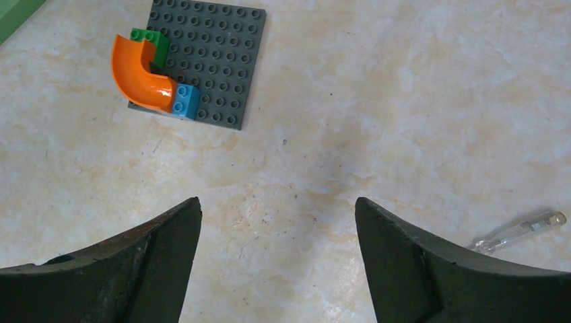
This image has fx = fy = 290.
Along the tool's pointing axis, how far past the tip is the blue brick at column 187, row 94? (Unit: cm) No need to be exact.
15
Along the tool's pointing axis, how far past the tip is the green brick at column 155, row 37? (Unit: cm) No need to be exact.
20
Along the tool's pointing axis, how far past the tip is the small grey studded baseplate? (Unit: cm) No need to be exact.
23
Which way is the small grey studded baseplate, left or right of the gripper jaws?
left
Tell me whether the blue brick at column 187, row 94 sits left of the fingers.
Yes
How far apart sideways are the gripper tips and the green brick at column 155, row 37, and in what direction? (Unit: cm) No need to be exact. Positive means right.
-13
